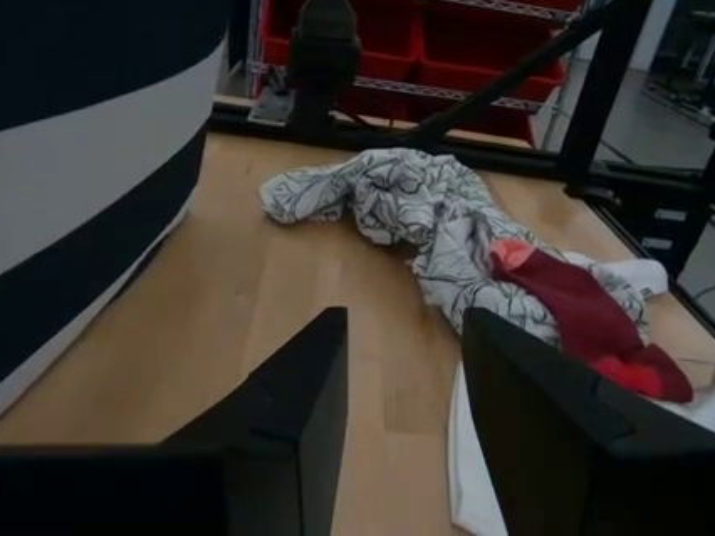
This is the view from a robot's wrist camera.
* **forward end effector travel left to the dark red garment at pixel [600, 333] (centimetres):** 21.8
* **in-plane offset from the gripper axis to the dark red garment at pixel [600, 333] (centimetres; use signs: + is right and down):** (14.7, 12.5)
